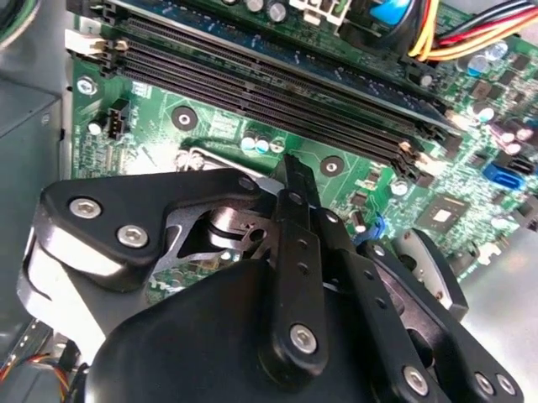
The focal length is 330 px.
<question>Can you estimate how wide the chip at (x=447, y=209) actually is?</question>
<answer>roughly 2.3 cm</answer>
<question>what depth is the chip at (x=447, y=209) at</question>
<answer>roughly 18.3 cm</answer>
